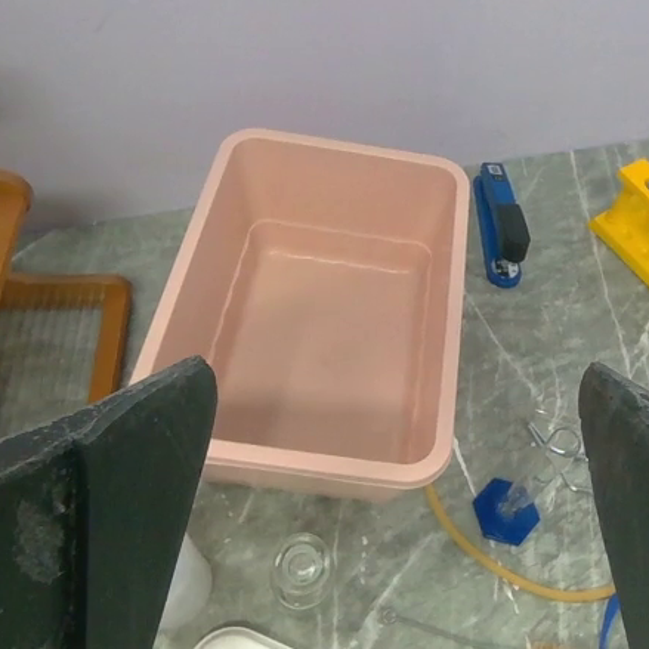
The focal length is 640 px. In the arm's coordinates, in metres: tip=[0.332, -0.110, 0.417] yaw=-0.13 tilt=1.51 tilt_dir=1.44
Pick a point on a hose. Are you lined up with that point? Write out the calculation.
Hose: at (563, 596)
Spot straight below the gripper: (344, 632)
Gap right in the image ~ 0.173 m
Gap up in the image ~ 0.032 m
Image right, in the arm's axes = (cos(yaw), sin(yaw)) = (cos(-0.13), sin(-0.13)) = (0.992, -0.130)
Image up, in the arm's axes = (-sin(yaw), cos(yaw)) = (0.130, 0.992)
Move = gap right * image right + gap up * image up = 0.173 * (0.992, -0.130) + 0.032 * (0.130, 0.992) = (0.176, 0.009) m
New position = tip + move = (0.332, -0.110) + (0.176, 0.009) = (0.508, -0.101) m
Distance to move = sqrt(0.176**2 + 0.009**2) = 0.176 m
Lined up (within 0.02 m)? 0.176 >= 0.02, so no
